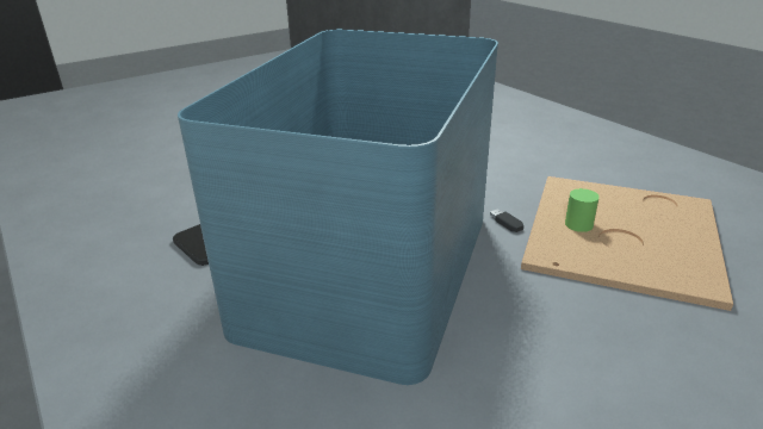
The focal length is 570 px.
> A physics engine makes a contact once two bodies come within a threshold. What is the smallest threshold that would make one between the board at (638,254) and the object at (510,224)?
Approx. 0.9 cm.
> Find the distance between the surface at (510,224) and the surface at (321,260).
Approx. 29.4 cm.
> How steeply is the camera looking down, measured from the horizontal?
Approx. 30 degrees.
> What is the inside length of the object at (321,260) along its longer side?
Approx. 28.0 cm.
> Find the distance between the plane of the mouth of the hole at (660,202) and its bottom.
Approx. 0.3 cm.
